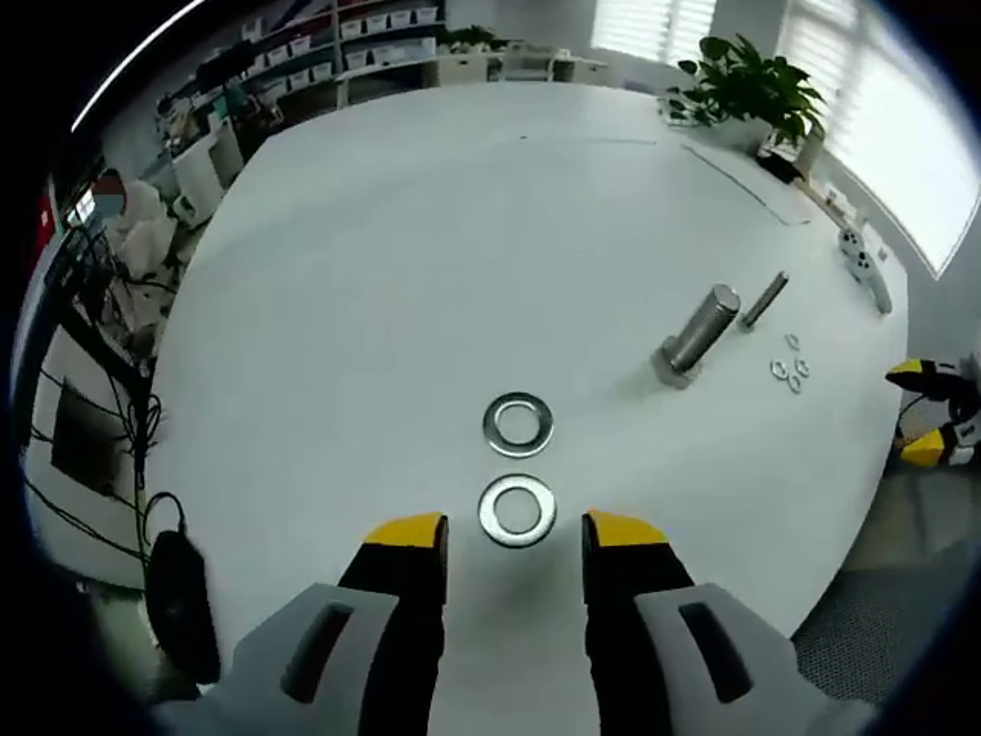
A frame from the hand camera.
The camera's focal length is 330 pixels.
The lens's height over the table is 158 mm.
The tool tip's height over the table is 25 mm.
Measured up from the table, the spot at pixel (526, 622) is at 0 mm.
